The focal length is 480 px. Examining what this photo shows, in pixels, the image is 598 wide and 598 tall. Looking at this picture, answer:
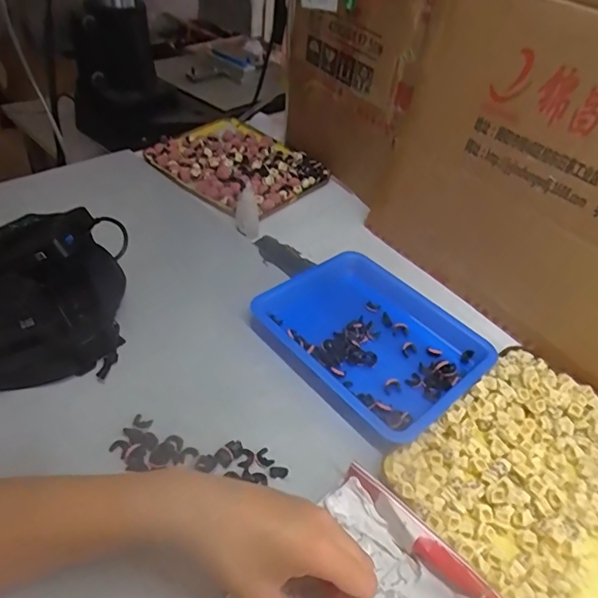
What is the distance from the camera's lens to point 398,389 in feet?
1.534

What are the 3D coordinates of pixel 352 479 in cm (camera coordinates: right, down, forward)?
(4.3, 14.5, 38.4)

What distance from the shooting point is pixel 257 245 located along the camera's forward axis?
63.0 centimetres

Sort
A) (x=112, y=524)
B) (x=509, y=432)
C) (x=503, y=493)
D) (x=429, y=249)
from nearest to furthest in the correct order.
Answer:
(x=112, y=524) < (x=503, y=493) < (x=509, y=432) < (x=429, y=249)

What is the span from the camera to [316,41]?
63.8cm

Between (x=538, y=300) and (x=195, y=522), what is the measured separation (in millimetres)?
421

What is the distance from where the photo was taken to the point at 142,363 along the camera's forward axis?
47.7 cm

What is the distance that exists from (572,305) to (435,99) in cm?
26.7

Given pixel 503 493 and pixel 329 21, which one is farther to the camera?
pixel 329 21

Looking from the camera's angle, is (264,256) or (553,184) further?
(264,256)

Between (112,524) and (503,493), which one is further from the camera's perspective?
(503,493)

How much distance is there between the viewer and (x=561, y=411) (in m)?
0.448

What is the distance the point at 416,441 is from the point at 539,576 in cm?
12.8

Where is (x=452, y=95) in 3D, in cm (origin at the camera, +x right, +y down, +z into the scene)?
(16.6, -21.9, 51.1)

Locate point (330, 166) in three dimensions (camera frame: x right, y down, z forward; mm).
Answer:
(50, -211, 756)

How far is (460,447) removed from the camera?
420 mm

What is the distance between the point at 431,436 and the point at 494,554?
0.097 metres

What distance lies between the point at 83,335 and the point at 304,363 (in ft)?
0.704

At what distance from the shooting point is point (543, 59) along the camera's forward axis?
44.8 cm

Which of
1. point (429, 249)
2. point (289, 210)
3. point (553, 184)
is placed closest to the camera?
point (553, 184)

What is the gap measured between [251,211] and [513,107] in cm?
32.5

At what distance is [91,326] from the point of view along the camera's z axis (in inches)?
18.09

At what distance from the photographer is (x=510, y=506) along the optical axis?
384 mm
